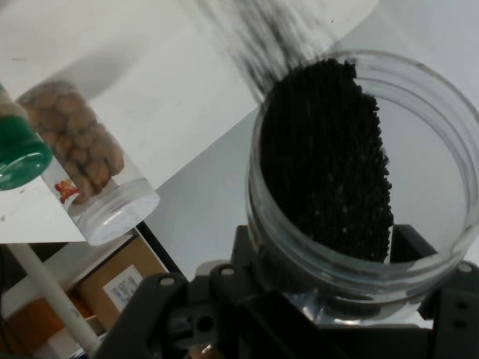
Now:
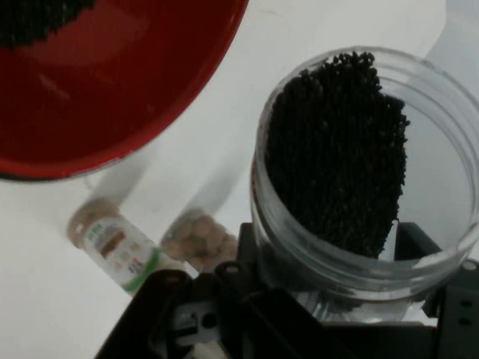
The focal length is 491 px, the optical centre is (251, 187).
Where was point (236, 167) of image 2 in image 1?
[128, 55]
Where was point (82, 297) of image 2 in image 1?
out of view
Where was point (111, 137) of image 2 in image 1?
out of view
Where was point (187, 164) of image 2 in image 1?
[70, 19]
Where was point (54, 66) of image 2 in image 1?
out of view
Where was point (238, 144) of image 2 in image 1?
[136, 27]
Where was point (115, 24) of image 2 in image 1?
out of view
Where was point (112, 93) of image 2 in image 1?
out of view
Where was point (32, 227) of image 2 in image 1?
out of view
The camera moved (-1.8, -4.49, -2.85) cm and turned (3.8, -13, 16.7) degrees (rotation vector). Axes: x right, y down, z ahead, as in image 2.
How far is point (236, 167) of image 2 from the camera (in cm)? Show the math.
Match in image 1: (128, 55)
Lens distortion: small
Without the rotation = (128, 55) rotated by (-3.8, 13, -16.7) degrees = (215, 116)
Disparity in y = 116 - 167 = -51 px
Pixels from centre = 116 - 187 = -71 px
Depth = (focal length · move down - pixels from centre · move ahead) / disparity = (491 · (-4.49) - (-71) · (-2.85)) / (-51) = (-2204.59 - 202.35) / (-51) = -2406.94 / (-51) = 47.2 cm
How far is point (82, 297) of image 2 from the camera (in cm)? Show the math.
Match in image 1: out of view, so can't triangulate
Depth by eye ≈ 39.3 cm
